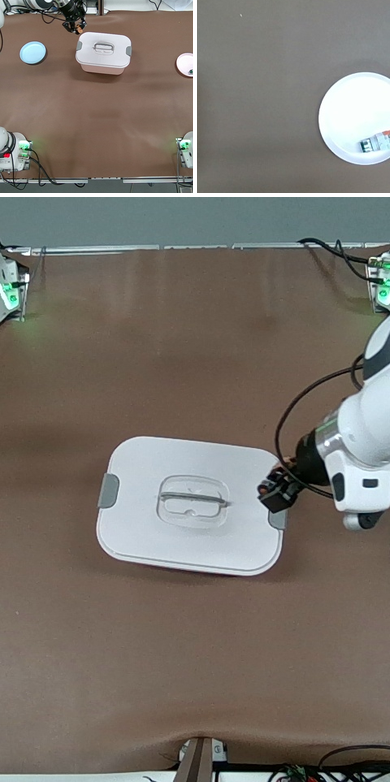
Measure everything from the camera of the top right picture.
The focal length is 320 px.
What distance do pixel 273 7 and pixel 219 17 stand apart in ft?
0.36

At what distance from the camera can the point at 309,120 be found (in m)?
0.65

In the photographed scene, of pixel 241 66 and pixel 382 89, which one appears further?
pixel 241 66

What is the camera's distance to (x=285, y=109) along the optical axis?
2.171ft

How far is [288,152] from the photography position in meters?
0.66

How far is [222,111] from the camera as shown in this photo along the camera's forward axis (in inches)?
26.93

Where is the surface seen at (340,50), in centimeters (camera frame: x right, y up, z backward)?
(9.4, 9.1, -63.9)

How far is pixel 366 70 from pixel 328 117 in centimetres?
12.0

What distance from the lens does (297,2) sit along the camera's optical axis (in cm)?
65.0

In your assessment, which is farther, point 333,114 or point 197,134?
point 197,134

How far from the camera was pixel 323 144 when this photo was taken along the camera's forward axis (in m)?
0.65

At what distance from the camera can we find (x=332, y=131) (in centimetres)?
64.1

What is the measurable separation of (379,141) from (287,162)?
0.20 meters

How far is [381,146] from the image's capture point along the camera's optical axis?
1.993ft

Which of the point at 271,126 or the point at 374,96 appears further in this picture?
the point at 271,126

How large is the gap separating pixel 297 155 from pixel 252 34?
26.1 cm

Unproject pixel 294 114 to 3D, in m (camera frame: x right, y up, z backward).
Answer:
(0.003, -0.038, -0.659)

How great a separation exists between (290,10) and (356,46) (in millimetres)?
148

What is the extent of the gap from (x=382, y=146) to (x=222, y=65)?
1.187 feet

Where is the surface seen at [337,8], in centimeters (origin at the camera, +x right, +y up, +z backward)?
(8.8, 17.1, -63.7)

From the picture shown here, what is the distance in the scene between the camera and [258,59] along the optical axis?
668mm
